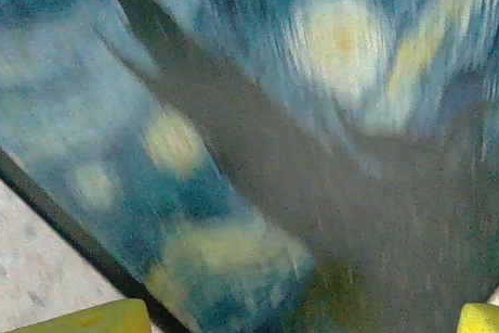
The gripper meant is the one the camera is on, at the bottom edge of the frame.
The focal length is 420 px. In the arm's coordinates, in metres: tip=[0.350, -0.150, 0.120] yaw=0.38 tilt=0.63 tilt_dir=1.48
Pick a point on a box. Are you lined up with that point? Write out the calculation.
Box: pixel (329, 128)
Spot straight below the gripper: (280, 305)
Gap right in the picture: about 0.014 m
Gap up in the picture: about 0.047 m
Picture right, in the arm's axes = (cos(yaw), sin(yaw)) = (cos(0.38), sin(0.38)) = (0.929, 0.371)
Picture up, in the arm's axes = (-sin(yaw), cos(yaw)) = (-0.371, 0.929)
Move = gap right * picture right + gap up * picture up = 0.014 * (0.929, 0.371) + 0.047 * (-0.371, 0.929) = (-0.004, 0.049) m
New position = tip + move = (0.350, -0.150) + (-0.004, 0.049) = (0.346, -0.101) m
Length of the move = sqrt((-0.004)^2 + 0.049^2) = 0.049 m
Lined up (within 0.02 m)? 0.049 >= 0.02, so no
